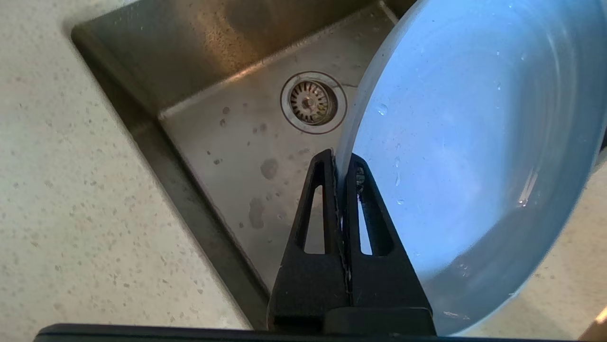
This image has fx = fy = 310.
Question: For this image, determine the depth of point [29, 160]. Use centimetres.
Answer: Roughly 24.3 cm.

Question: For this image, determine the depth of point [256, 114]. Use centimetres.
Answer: Roughly 51.5 cm.

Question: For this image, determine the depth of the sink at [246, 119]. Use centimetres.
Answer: Roughly 51.0 cm.

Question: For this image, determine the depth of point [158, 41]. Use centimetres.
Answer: Roughly 36.7 cm.

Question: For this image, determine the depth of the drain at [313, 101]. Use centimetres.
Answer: Roughly 54.1 cm.

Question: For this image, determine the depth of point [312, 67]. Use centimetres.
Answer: Roughly 55.3 cm.

